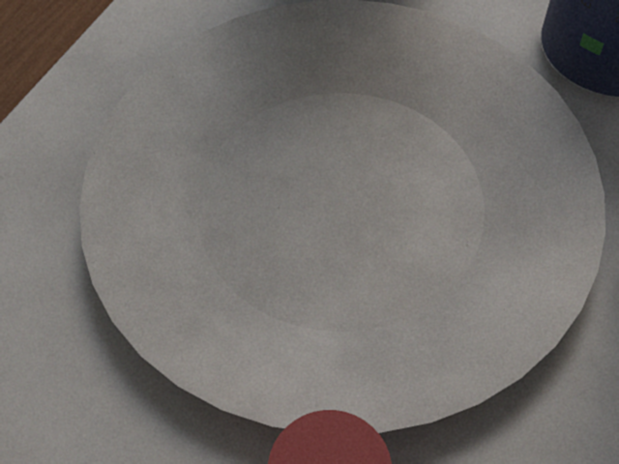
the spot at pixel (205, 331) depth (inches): 12
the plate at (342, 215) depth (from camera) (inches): 14
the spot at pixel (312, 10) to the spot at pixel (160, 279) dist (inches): 6
